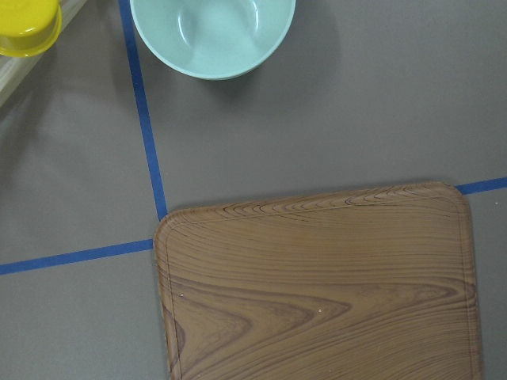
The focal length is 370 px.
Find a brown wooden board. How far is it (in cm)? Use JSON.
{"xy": [351, 284], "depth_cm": 34.4}
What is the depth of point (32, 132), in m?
0.360
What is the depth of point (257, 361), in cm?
34.5
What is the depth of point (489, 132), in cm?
35.6
